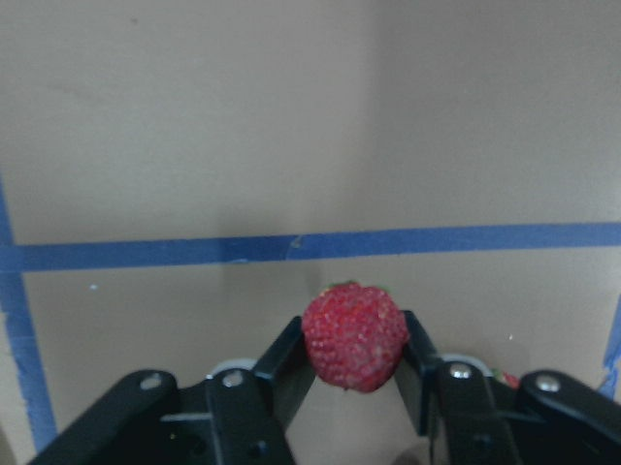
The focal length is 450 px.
- gripper opening for the strawberry (centimeters): 2.9
